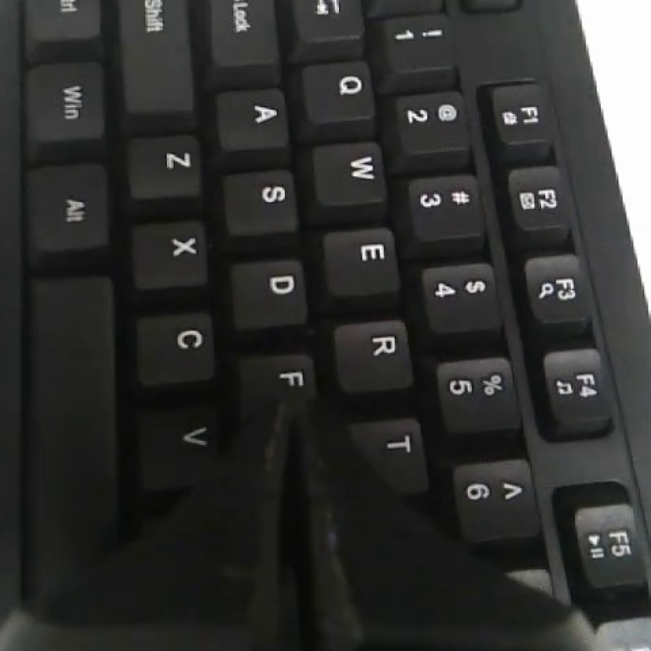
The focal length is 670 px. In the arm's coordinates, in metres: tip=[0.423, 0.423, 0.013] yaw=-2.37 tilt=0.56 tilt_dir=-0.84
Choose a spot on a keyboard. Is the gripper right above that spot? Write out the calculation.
Keyboard: at (273, 204)
Spot straight below the gripper: (292, 484)
Gap right in the image ≈ -0.005 m
Gap up in the image ≈ 0.055 m
Image right, in the arm's axes = (cos(yaw), sin(yaw)) = (cos(-2.37), sin(-2.37)) = (-0.717, -0.697)
Image up, in the arm's axes = (-sin(yaw), cos(yaw)) = (0.697, -0.717)
Move = gap right × image right + gap up × image up = -0.005 × (-0.717, -0.697) + 0.055 × (0.697, -0.717) = (0.042, -0.036) m
New position = tip + move = (0.423, 0.423) + (0.042, -0.036) = (0.465, 0.387) m
Distance to move = √(0.042² + (-0.036)²) = 0.055 m
Lined up (within 0.02 m)? 0.055 ≥ 0.02, so no
